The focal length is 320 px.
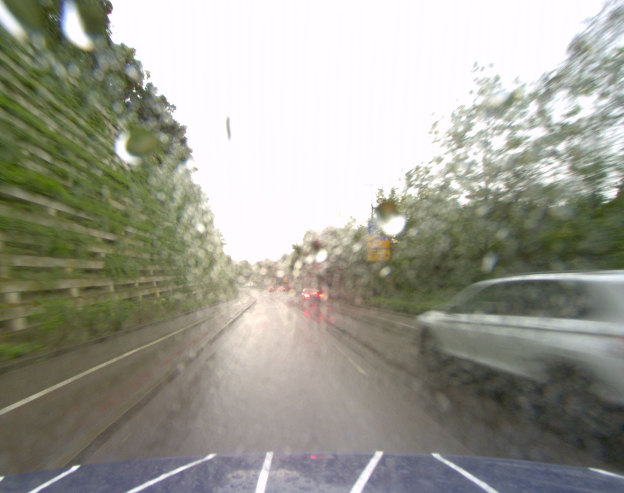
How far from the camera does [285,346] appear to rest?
8.47 meters

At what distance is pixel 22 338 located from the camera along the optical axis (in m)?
6.24

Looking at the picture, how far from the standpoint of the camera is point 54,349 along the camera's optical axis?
243 inches

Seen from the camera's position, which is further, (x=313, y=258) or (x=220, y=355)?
(x=313, y=258)

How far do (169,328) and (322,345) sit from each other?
6367mm

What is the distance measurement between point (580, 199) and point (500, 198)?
1.99 metres

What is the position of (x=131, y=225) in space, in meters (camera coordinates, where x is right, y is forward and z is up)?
(-8.25, 13.99, 0.98)

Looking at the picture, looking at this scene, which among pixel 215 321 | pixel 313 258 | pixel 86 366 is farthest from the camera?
pixel 313 258

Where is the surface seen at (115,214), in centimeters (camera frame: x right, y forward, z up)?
(-865, 1345, 143)

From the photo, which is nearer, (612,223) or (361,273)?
(612,223)

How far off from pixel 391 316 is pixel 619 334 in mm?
13431

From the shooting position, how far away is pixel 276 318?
15929 mm

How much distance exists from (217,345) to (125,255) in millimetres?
6962

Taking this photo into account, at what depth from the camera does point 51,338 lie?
5.86m

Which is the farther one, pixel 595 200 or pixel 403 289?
pixel 403 289

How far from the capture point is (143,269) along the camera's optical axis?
14480 millimetres

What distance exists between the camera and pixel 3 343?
18.7ft

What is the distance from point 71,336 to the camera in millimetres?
6830

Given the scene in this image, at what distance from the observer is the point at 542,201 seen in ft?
32.3

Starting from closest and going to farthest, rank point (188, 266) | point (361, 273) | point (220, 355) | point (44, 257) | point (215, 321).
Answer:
point (220, 355), point (44, 257), point (215, 321), point (188, 266), point (361, 273)

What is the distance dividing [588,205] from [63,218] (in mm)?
15085

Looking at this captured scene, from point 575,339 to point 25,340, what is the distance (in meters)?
9.44

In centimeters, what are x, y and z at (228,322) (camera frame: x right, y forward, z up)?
(-369, 1350, -330)
